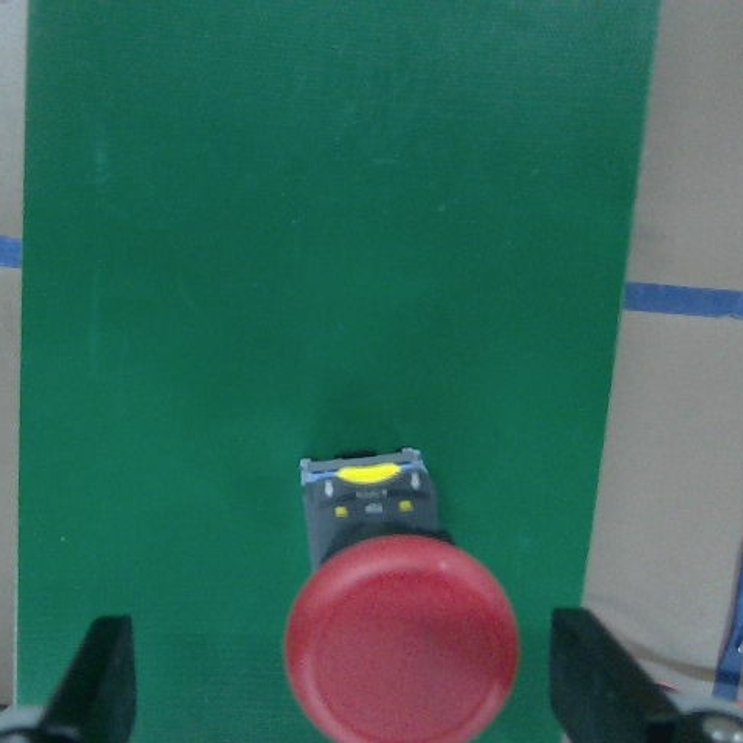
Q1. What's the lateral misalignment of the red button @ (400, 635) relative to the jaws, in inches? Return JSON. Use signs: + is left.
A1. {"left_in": -0.5}

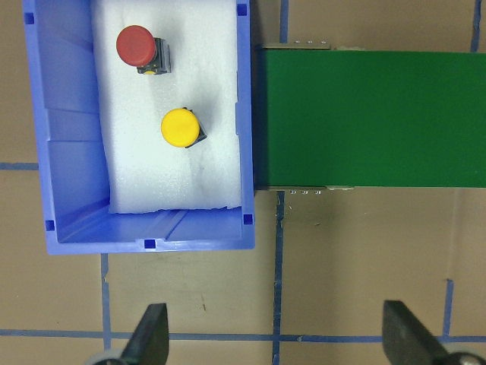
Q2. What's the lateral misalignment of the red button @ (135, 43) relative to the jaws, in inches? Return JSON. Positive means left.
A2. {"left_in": 4.7}

